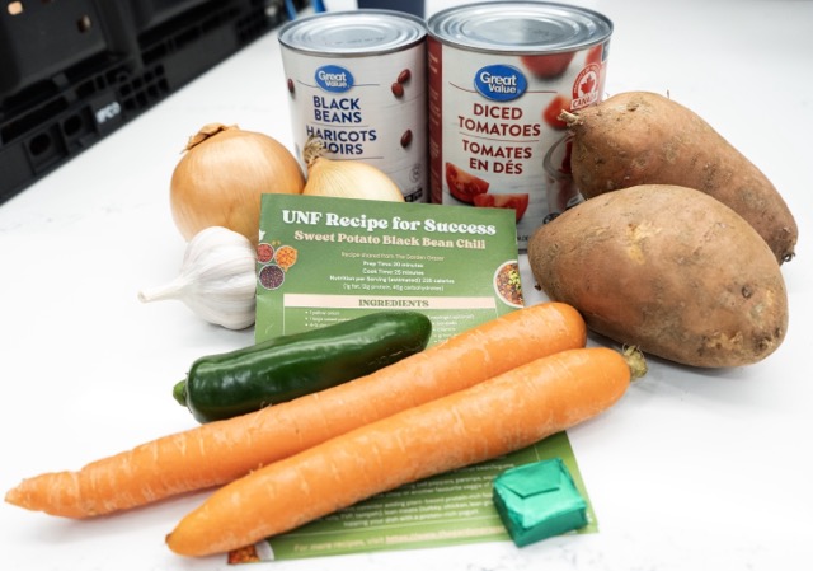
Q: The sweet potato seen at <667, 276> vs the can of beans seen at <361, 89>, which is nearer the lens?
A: That would be the sweet potato.
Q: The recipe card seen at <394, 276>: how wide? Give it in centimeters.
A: That'd be about 13.5 cm.
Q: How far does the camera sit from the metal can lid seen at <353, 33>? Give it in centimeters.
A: It's roughly 60.7 cm from the lens.
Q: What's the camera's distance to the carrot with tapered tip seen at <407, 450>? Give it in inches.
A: I'd estimate 18.0 in.
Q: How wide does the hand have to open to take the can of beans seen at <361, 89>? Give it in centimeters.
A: Approximately 8.2 cm.
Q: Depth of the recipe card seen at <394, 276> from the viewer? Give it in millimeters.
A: Depth: 545 mm.
